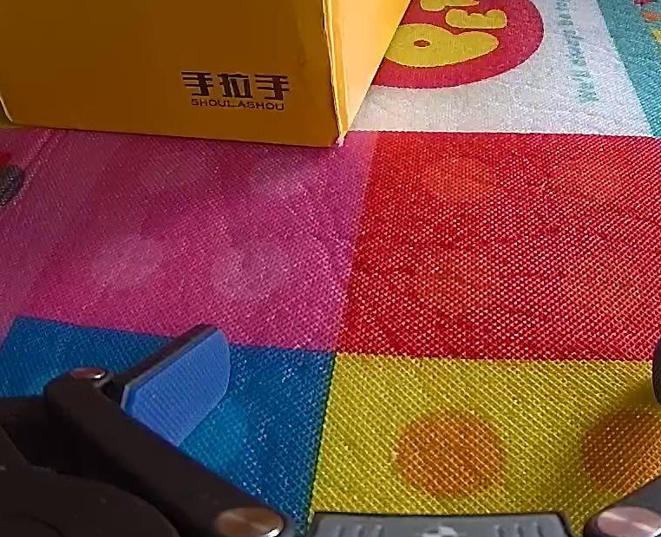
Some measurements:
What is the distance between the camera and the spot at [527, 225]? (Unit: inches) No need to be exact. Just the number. 7
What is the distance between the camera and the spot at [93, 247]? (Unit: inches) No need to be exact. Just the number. 8
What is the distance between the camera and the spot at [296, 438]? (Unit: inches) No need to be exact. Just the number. 6
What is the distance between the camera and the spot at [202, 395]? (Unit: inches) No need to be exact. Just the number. 5
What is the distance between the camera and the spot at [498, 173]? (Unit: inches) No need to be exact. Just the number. 8
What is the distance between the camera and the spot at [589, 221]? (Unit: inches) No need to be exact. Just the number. 7
